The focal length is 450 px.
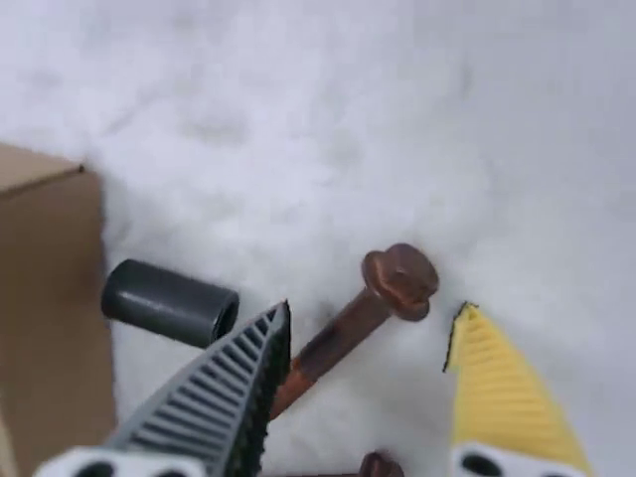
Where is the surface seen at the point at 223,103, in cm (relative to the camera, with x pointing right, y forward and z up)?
(-2.7, 13.1, 3.9)

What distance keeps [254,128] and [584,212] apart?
3.68 inches

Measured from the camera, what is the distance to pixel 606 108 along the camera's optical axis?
109 mm

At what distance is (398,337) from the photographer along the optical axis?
0.478ft

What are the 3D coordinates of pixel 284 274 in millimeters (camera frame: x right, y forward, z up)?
(-11, 147, -12)

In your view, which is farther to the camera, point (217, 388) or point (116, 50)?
point (116, 50)

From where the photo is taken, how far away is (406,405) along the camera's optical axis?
0.155m

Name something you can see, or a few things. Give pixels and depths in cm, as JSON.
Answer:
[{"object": "loose black sleeve", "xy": [169, 302], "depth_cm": 14.2}, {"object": "cardboard box", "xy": [45, 298], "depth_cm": 13.3}, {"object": "copper bolt", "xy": [348, 333], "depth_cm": 13.4}]

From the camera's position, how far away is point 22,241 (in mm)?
122

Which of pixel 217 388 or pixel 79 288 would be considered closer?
pixel 217 388

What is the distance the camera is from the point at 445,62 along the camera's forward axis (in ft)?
0.375

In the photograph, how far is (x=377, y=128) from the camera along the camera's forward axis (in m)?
0.124

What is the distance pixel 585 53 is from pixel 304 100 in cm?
7.0

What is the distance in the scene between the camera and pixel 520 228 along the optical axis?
4.92 inches

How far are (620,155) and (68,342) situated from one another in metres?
0.168

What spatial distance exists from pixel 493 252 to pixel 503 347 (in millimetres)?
33

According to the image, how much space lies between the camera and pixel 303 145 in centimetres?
13.0
